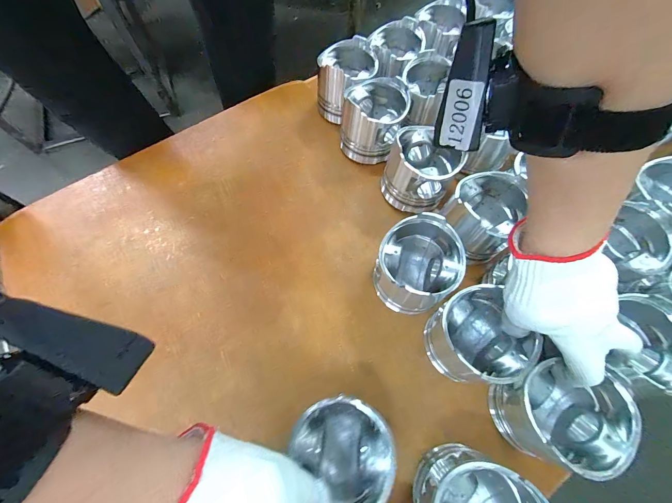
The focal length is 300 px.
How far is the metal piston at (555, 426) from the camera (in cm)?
27.8
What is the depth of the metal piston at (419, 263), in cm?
34.0
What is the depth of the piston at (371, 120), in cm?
43.4
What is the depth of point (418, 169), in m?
0.363
